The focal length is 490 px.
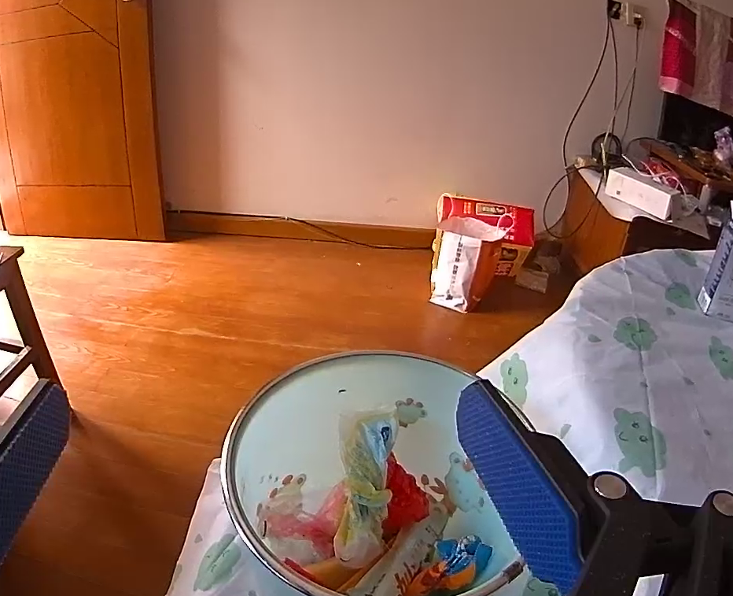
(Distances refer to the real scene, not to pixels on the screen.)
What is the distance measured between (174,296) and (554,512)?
1.56 m

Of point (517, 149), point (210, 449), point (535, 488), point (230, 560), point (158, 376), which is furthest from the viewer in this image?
point (517, 149)

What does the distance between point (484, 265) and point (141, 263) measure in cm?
120.1

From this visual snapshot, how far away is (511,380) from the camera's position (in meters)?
0.45

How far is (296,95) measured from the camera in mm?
1616

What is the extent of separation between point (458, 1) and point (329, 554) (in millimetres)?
1670

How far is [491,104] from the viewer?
1641 millimetres

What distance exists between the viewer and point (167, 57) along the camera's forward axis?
4.922 feet

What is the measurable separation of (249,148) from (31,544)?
1.49 meters

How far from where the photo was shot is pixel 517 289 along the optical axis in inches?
67.91

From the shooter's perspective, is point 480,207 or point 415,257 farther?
point 415,257

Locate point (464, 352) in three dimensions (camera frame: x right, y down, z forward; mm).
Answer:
(294, 162, 1425)

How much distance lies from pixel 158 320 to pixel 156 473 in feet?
1.91

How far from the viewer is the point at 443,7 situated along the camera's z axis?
4.776 feet

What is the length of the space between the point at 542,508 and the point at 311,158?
1766mm

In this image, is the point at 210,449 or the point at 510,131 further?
the point at 510,131

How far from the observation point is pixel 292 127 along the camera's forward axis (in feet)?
5.51

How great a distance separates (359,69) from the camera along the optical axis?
1.57 metres

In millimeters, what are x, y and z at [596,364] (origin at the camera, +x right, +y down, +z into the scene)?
(202, 60, 388)

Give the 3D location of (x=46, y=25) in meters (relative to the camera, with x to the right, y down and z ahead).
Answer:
(-1.121, -0.988, 1.272)

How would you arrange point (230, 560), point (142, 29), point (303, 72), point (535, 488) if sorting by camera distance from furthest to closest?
point (303, 72) > point (142, 29) > point (230, 560) > point (535, 488)

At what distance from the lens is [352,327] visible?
1468 mm

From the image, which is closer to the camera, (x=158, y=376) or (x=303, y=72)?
(x=158, y=376)
